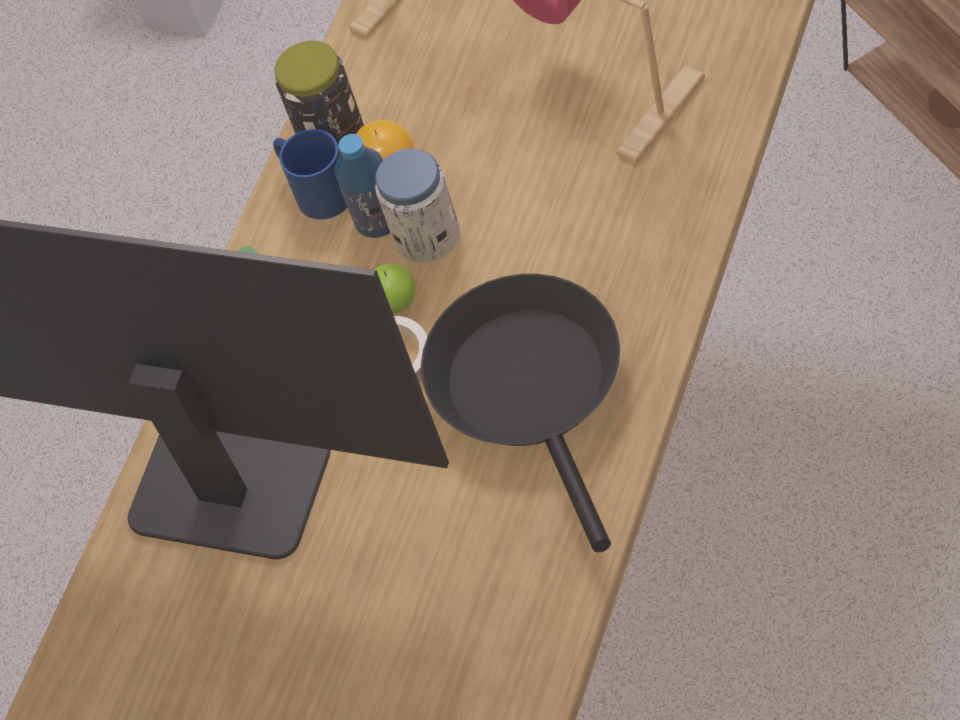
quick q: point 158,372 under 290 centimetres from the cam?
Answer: yes
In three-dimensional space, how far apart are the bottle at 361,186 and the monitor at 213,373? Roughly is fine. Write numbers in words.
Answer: forty-two centimetres
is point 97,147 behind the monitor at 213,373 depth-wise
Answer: yes
